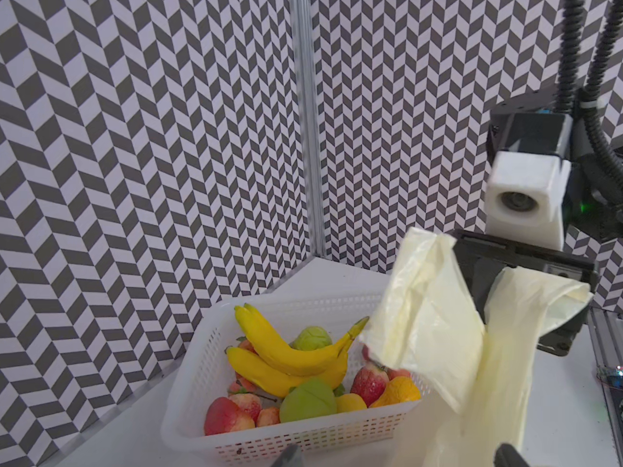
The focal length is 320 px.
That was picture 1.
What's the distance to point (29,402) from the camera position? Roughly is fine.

486 millimetres

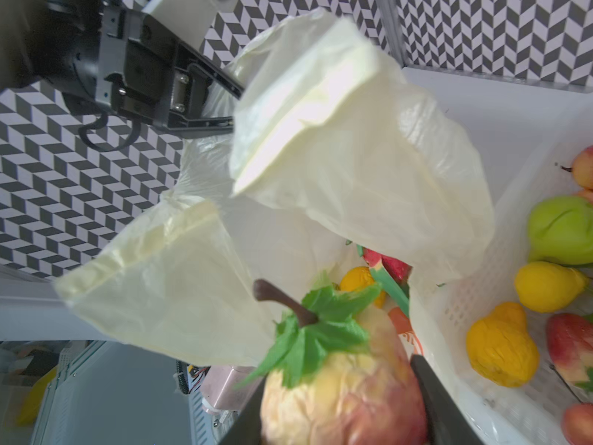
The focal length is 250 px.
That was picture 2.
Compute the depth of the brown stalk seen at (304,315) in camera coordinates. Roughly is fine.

71 millimetres

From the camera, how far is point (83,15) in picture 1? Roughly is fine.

489 millimetres

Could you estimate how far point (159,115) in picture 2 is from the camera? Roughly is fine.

223 millimetres

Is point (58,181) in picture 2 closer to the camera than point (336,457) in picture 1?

no

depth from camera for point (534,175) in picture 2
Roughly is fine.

234 millimetres

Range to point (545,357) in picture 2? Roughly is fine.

213 millimetres

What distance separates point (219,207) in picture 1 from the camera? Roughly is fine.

683 millimetres

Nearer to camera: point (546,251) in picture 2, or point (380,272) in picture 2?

point (546,251) in picture 2

